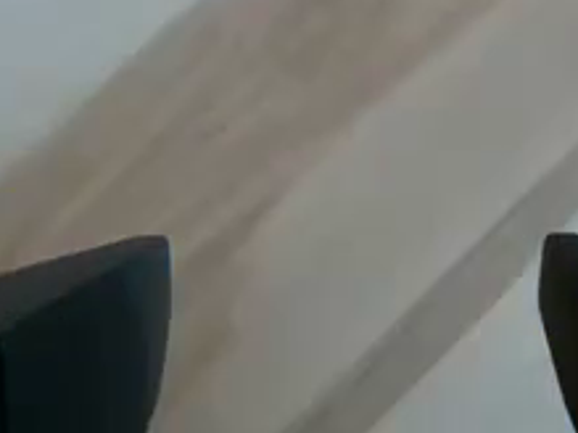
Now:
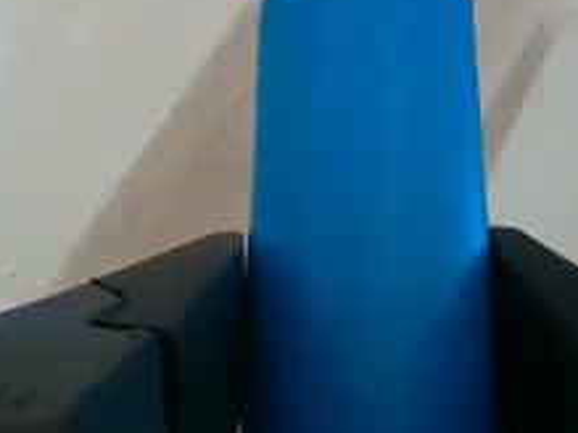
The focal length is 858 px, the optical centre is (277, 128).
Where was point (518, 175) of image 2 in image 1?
out of view
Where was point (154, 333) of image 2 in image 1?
on the gripper
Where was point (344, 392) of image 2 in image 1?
moved
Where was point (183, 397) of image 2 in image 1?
on the gripper
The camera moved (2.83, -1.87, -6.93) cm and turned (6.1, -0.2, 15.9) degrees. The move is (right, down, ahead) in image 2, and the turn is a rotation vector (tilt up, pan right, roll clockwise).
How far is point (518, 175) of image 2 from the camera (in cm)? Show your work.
In image 1: out of view, so can't triangulate
Estimated depth ≈ 30.7 cm
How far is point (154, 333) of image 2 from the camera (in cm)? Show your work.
In image 1: it moves with the camera, so can't triangulate
Estimated depth ≈ 6.8 cm
